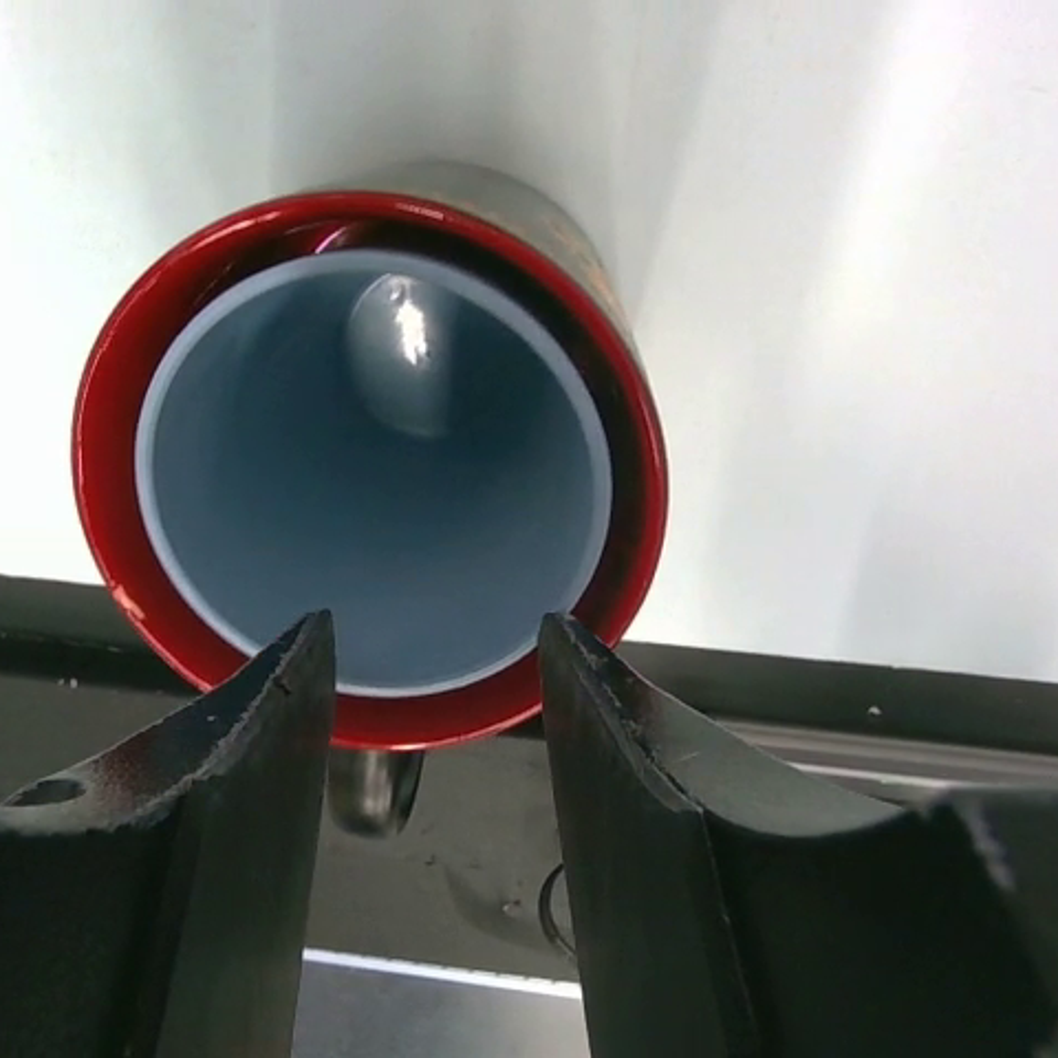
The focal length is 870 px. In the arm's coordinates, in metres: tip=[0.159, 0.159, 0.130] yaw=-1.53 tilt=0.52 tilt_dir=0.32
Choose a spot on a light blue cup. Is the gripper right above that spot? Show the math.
Light blue cup: at (371, 508)
Spot straight below the gripper: (463, 556)
Error right in the picture ≈ -0.026 m
Error up in the picture ≈ 0.000 m
Picture right, in the arm's axes = (cos(yaw), sin(yaw)) = (cos(-1.53), sin(-1.53)) = (0.041, -0.999)
Picture up, in the arm's axes = (-sin(yaw), cos(yaw)) = (0.999, 0.041)
Move = error right × picture right + error up × picture up = -0.026 × (0.041, -0.999) + 0.000 × (0.999, 0.041) = (-0.001, 0.026) m
Goal = tip + move = (0.159, 0.159) + (-0.001, 0.026) = (0.158, 0.185) m
Length of the move = √((-0.001)² + 0.026²) = 0.026 m
Lined up (within 0.02 m)? 0.026 ≥ 0.02, so no
